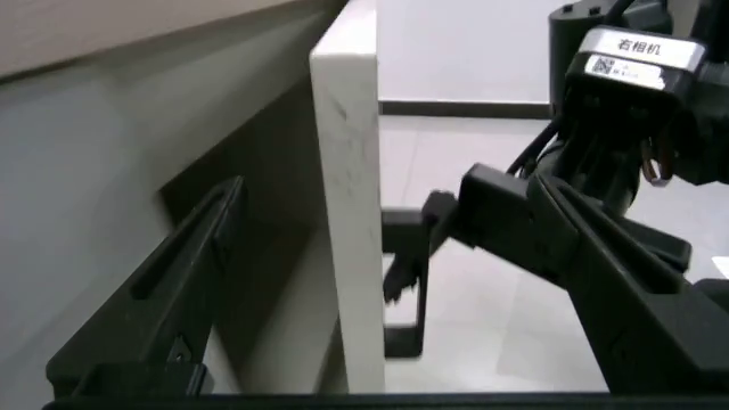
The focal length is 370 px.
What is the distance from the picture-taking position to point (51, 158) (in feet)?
0.33

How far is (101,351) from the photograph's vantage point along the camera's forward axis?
0.07m

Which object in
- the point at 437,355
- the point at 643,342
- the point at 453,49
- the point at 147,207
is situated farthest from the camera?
the point at 453,49

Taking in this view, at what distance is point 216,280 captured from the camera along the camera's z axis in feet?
0.34

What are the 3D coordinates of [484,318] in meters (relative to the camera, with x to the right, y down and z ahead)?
(0.282, 0.250, 0.860)

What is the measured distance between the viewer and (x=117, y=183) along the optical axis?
0.12m

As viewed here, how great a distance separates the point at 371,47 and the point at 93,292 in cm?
11.3

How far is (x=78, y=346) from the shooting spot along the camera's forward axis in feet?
0.23

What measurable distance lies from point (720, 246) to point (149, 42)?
1522 mm

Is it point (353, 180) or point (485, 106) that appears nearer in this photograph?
point (353, 180)

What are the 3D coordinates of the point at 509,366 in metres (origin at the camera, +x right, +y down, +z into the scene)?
(0.310, 0.329, 0.783)

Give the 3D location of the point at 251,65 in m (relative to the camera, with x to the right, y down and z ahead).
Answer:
(-0.059, -0.077, 0.197)

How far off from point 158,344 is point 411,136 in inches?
61.24

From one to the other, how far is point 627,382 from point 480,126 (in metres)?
1.71

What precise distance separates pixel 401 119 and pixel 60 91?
5.486 ft

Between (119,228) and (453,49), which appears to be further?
(453,49)

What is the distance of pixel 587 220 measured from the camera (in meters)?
0.11

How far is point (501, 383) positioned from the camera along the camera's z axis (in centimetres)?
74.8

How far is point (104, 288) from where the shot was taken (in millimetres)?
120

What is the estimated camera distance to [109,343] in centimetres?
7.1

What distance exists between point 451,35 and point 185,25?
1.68 m

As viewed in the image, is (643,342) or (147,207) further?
(147,207)

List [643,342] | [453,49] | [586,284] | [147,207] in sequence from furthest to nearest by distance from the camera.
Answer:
[453,49], [147,207], [586,284], [643,342]
